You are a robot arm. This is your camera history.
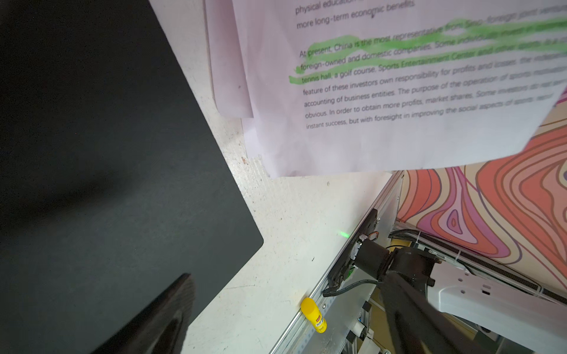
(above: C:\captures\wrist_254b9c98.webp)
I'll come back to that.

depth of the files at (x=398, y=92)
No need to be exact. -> Around 104 mm
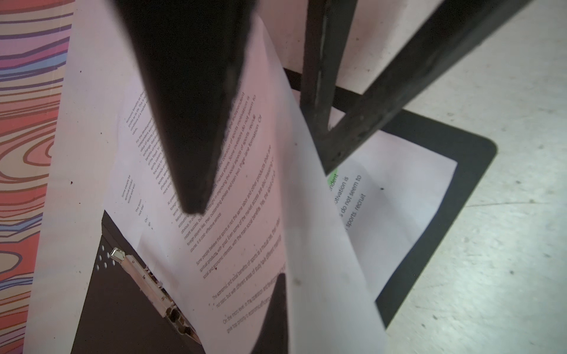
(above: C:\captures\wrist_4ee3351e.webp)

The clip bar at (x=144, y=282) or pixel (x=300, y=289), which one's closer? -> Pixel (x=300, y=289)
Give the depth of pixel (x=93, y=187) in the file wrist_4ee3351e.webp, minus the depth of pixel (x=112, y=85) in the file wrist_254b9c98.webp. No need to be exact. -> 185 mm
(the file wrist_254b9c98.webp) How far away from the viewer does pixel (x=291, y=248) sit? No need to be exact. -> Around 257 mm
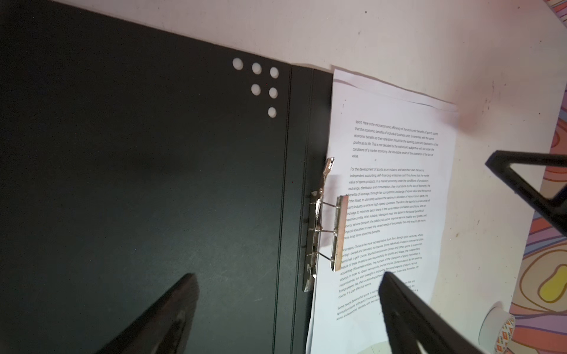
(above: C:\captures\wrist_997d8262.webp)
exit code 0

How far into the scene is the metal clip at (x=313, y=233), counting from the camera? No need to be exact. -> Around 201 mm
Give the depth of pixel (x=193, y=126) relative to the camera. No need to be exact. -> Around 145 mm
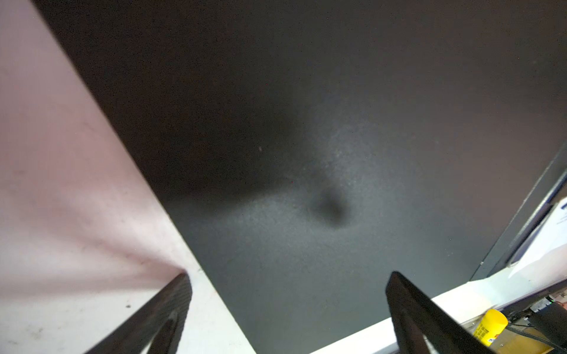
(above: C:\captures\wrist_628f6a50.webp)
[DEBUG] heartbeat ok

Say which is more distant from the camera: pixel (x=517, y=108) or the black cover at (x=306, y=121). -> Pixel (x=517, y=108)
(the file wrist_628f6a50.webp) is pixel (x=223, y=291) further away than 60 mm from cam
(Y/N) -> Y
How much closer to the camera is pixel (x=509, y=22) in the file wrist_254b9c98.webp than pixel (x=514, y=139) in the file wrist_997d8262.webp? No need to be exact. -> 280 mm
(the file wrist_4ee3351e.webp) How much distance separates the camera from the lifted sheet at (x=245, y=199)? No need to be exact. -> Around 159 mm
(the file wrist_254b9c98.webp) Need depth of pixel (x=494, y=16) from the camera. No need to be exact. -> Around 81 mm
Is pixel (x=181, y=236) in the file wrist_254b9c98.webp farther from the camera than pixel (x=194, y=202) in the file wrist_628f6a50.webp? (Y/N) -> Y
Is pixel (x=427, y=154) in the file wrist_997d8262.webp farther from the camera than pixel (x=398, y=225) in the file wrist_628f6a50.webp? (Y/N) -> Y
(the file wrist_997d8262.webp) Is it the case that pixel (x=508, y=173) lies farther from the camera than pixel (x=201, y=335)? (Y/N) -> Y
